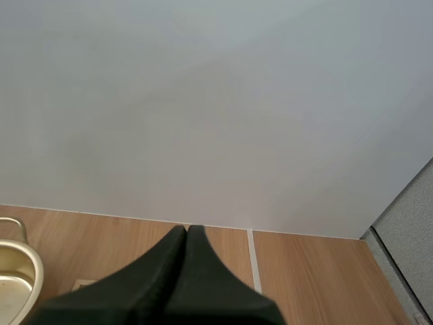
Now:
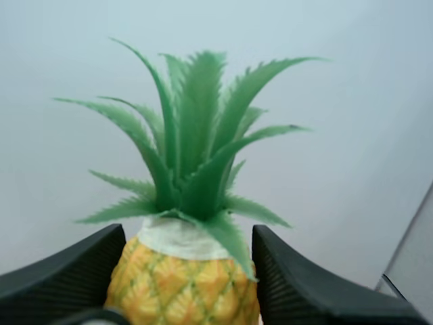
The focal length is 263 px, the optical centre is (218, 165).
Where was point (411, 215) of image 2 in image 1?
[413, 174]
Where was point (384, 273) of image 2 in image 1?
[372, 225]
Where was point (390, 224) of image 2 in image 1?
[391, 180]
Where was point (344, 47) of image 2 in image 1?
out of view
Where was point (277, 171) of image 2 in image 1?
[296, 111]
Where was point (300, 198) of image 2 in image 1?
[312, 141]
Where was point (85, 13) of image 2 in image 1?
out of view
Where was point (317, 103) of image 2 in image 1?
[352, 44]
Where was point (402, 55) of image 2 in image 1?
out of view
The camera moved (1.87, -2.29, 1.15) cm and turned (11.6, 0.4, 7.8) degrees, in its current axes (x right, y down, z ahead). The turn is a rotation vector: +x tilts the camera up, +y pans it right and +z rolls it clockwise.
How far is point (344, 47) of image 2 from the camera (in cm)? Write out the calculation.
Same point in image 1: out of view, so can't triangulate
Estimated depth: about 30.0 cm
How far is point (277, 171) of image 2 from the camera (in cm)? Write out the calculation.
Same point in image 1: (296, 111)
Lens distortion: small
Without the rotation = (296, 111) rotated by (-11.6, -0.4, -7.8) degrees = (288, 155)
Shift in y = 155 - 171 = -16 px
Pixels from centre = 155 - 165 = -10 px
Depth = (focal length * move down - pixels from centre * move ahead) / shift = (263 * (-2.29) - (-10) * 1.15) / (-16) = (-602.27 - (-11.5)) / (-16) = -590.77 / (-16) = 36.9 cm
